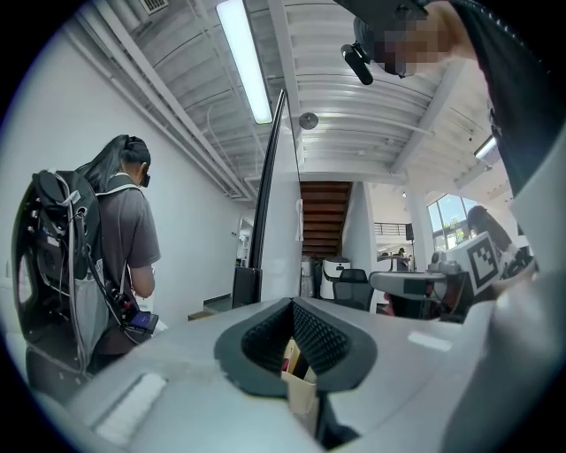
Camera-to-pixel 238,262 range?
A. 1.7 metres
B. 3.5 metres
B
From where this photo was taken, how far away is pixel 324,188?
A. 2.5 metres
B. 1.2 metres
A
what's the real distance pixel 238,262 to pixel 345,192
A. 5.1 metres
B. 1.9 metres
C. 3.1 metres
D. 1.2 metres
C
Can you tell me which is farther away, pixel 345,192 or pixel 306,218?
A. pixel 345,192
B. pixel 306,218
B
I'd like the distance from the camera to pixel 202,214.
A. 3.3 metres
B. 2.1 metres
B
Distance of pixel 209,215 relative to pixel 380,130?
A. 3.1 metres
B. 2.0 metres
A
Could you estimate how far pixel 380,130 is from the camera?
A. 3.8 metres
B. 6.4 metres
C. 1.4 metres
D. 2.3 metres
C
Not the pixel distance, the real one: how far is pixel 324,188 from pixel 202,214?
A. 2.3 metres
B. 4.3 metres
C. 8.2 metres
A
